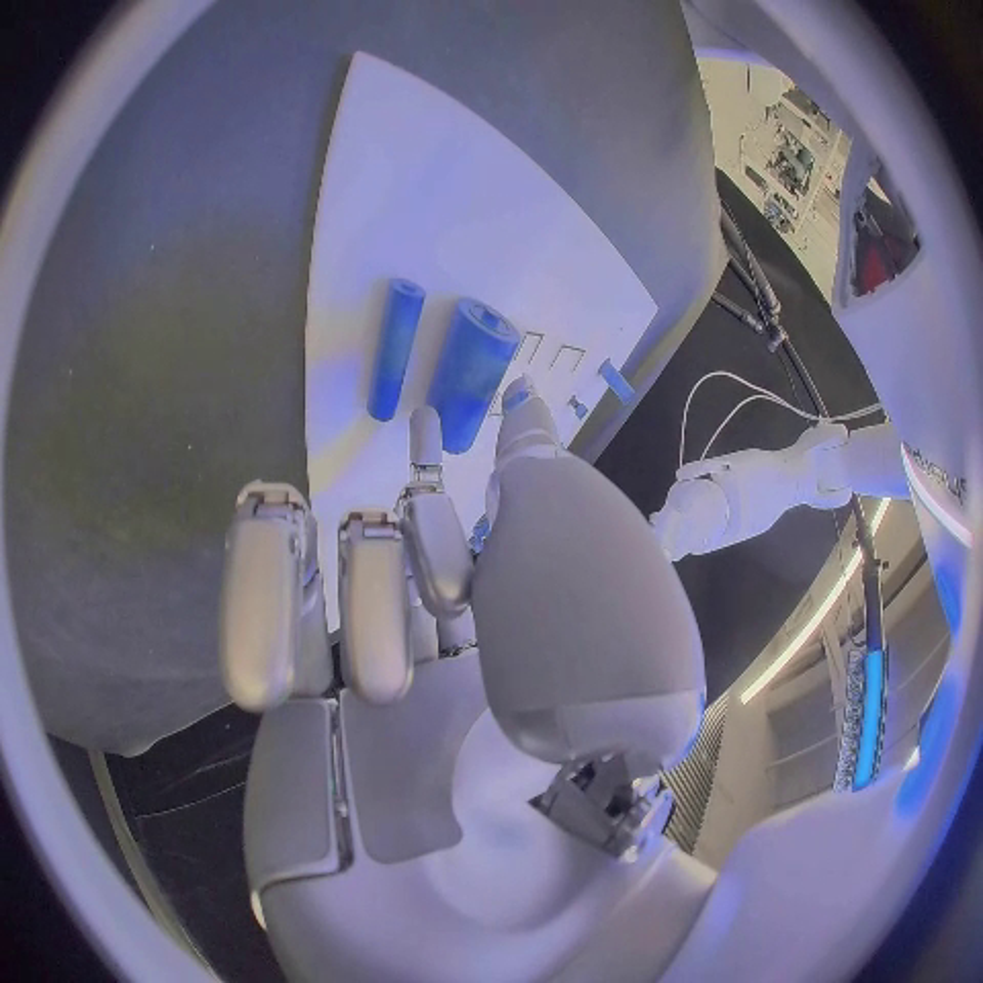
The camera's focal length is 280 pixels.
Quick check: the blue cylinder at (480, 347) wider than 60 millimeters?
No.
